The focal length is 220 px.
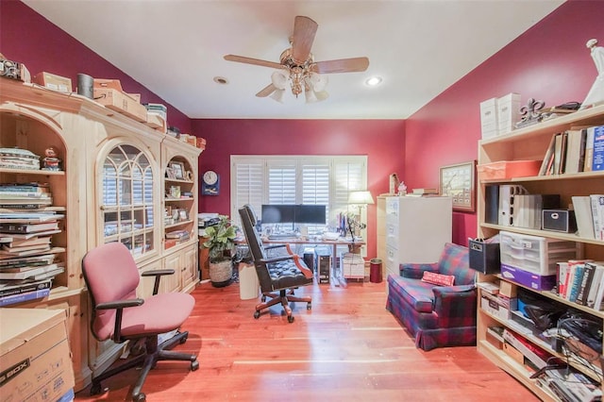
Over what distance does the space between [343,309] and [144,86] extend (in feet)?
11.8

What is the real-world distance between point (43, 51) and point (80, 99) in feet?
2.36

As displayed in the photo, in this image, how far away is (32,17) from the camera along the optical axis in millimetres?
1612

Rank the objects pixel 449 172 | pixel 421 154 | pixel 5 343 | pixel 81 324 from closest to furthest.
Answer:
1. pixel 5 343
2. pixel 81 324
3. pixel 449 172
4. pixel 421 154

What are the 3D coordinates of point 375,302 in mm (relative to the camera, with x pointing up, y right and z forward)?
(-1257, 906, 2752)

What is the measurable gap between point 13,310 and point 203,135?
3214 millimetres

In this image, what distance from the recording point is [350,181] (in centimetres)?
393

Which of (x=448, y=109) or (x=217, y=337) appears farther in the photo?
(x=448, y=109)

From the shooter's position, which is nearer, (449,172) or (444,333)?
(444,333)

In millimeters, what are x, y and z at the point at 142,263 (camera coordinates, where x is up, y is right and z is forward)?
(-608, -1541, 2152)

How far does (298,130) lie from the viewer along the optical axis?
3887mm

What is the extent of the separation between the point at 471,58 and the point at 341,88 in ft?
4.29

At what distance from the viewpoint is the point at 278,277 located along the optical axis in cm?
239

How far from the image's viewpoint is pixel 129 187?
2.06 m

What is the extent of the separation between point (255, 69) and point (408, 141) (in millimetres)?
2788

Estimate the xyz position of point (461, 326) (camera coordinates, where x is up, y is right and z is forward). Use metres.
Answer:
(-1.10, 1.40, 1.95)

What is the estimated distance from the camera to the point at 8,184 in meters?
1.42

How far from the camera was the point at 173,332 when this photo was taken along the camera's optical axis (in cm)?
209

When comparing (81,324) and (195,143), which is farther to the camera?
(195,143)

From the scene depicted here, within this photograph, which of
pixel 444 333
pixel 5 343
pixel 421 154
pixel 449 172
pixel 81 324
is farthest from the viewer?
pixel 421 154

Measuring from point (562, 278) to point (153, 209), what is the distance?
3.35m

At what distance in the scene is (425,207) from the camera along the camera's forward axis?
275 cm

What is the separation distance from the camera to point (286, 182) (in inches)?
154
